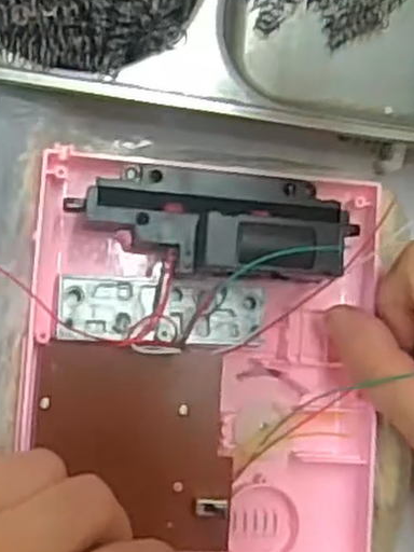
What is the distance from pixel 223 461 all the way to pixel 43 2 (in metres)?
0.180

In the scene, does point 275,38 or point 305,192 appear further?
point 275,38

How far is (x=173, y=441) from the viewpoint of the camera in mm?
299

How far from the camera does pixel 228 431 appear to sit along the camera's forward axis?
1.026 feet

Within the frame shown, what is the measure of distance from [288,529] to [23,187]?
0.541ft

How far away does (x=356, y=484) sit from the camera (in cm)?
31.6

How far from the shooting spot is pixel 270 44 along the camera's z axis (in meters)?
0.348

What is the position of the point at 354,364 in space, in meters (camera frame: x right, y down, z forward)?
(0.054, 0.033, 0.300)

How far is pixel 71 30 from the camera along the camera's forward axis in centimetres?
29.1

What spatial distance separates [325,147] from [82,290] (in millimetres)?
134

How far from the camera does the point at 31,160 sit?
11.47 inches

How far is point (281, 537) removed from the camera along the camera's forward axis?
31.3cm

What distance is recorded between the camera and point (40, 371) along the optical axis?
0.956ft

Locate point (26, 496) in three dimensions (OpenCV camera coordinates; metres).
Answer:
(-0.057, 0.069, 0.252)

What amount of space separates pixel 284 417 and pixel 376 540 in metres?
0.057

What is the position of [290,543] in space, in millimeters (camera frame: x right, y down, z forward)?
(32, 103, 313)

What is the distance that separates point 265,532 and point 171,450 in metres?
0.051

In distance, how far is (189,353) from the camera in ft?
0.998

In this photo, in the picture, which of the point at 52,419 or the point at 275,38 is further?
the point at 275,38

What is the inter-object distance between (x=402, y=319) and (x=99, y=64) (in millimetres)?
147

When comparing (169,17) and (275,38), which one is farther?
(275,38)
